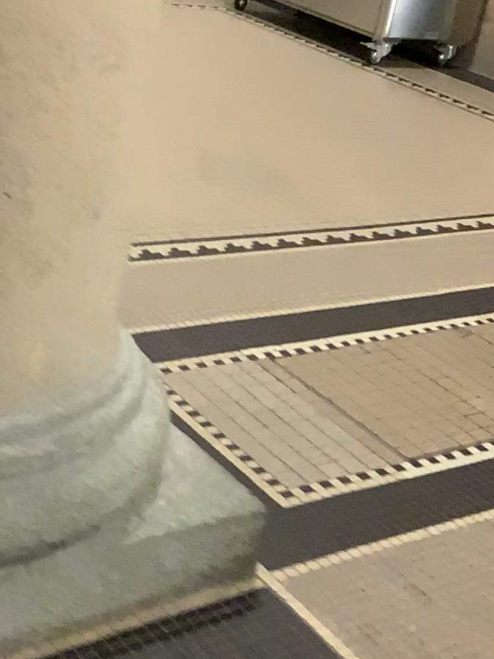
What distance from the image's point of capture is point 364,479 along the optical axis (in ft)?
6.13

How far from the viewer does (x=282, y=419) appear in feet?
6.57

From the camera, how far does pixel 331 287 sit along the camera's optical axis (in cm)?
263

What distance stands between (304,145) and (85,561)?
249 cm

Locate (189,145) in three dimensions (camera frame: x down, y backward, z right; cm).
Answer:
(-55, -346, -17)

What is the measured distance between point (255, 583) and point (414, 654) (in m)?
0.23

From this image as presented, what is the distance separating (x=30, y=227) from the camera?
1.24 m

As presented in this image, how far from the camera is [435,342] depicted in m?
2.45

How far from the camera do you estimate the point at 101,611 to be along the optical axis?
4.62 ft

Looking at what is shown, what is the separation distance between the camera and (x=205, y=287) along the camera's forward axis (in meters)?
2.50

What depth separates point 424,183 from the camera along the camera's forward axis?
3560mm

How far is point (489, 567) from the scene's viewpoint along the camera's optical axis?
1708 mm

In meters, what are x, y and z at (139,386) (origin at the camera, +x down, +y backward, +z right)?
(0.08, -1.55, -0.14)

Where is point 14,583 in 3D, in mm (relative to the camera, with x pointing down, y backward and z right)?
(292, -1326, -267)
